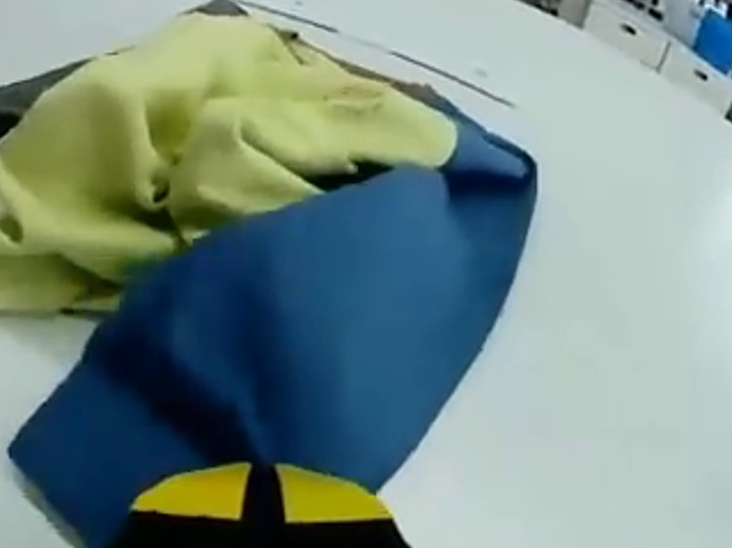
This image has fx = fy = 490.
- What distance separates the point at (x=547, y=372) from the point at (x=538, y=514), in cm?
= 6.1
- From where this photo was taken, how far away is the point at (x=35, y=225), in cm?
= 12.6
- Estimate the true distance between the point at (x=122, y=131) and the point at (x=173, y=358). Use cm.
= 7.5
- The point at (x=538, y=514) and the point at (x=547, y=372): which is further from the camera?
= point at (x=547, y=372)
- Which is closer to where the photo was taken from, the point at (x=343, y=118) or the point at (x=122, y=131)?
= point at (x=122, y=131)
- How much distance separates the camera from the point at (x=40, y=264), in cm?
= 13.9
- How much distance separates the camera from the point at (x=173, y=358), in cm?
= 11.5
